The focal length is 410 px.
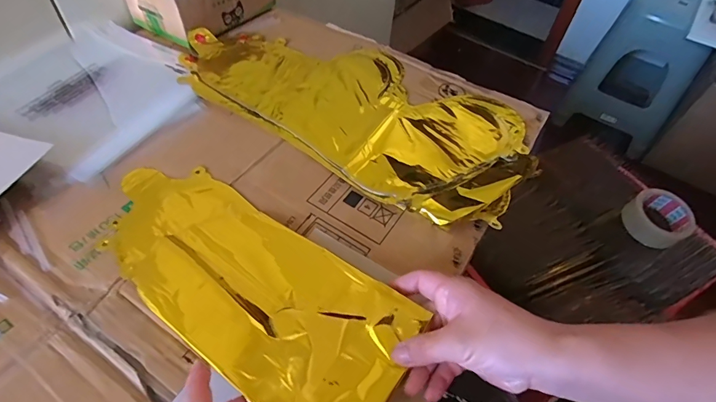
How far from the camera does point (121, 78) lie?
539 millimetres

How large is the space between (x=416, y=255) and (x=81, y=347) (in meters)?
0.29

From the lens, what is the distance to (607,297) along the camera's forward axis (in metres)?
0.67

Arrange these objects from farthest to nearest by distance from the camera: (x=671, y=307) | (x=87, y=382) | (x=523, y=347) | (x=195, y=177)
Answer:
(x=671, y=307) > (x=195, y=177) > (x=87, y=382) > (x=523, y=347)

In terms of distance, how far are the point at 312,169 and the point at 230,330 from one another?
0.20m

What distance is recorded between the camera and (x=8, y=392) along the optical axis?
300 millimetres

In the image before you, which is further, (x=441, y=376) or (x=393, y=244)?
(x=393, y=244)

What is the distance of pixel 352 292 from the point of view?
13.69 inches

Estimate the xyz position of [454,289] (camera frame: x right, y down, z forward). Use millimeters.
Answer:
(74, 68, 316)

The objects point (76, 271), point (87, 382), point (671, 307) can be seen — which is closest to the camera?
point (87, 382)

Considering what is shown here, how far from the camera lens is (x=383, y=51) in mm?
611

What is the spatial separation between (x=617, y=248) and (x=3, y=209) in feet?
2.84

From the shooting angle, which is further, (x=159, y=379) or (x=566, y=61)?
(x=566, y=61)

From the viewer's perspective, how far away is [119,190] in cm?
42.2

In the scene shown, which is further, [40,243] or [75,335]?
[40,243]

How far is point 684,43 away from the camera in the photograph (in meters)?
1.38

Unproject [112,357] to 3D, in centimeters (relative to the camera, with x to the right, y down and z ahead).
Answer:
(-19.2, 12.2, 32.2)

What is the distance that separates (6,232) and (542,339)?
18.28 inches

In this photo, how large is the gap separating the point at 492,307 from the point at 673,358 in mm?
122

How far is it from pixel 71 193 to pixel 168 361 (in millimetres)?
216

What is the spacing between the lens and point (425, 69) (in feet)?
1.95

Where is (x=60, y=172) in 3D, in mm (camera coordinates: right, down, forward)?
(-312, -30, 432)

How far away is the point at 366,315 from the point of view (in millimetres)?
337
